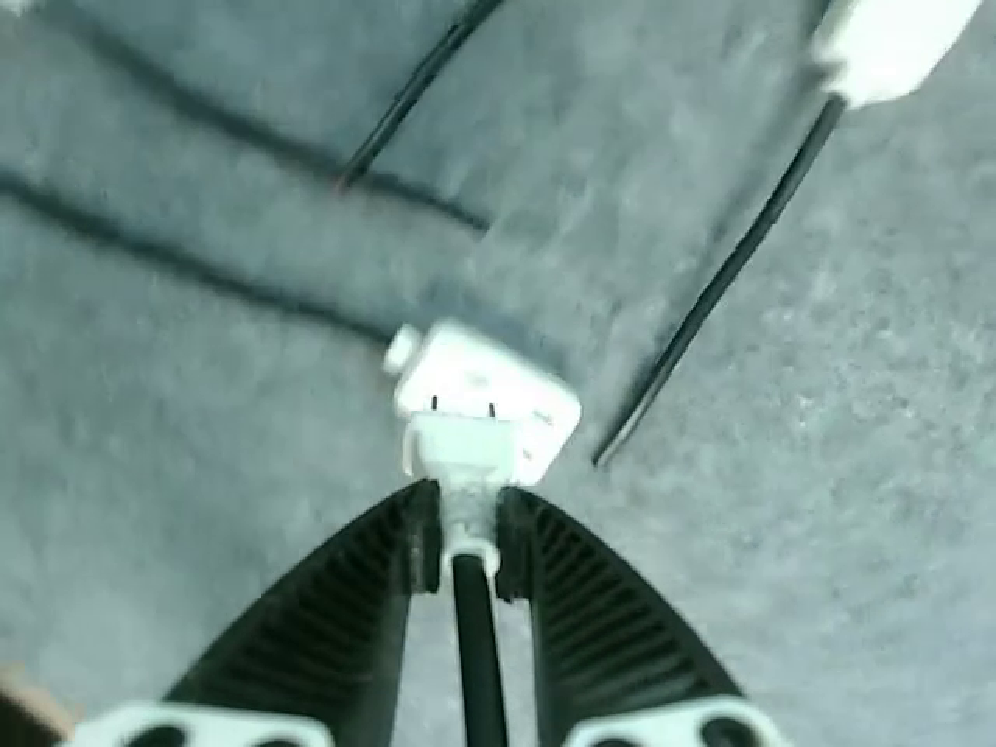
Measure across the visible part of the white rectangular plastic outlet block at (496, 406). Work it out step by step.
True span ≈ 5.6 cm
Edge pixels: (393, 345), (563, 446)
Span in the image = √((563 - 393)² + (446 - 345)²) = 198 px
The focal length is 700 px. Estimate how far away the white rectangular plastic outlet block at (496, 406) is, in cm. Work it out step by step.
Distance from the camera = focal length · true span / span in the image = 700 · 5.6 / 198 = 19.8 cm
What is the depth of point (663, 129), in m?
0.200
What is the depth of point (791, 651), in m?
0.242
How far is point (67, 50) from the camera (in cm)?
18.7
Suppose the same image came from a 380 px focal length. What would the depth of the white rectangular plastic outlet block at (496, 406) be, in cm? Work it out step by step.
Distance from the camera = focal length · true span / span in the image = 380 · 5.6 / 198 = 10.7 cm
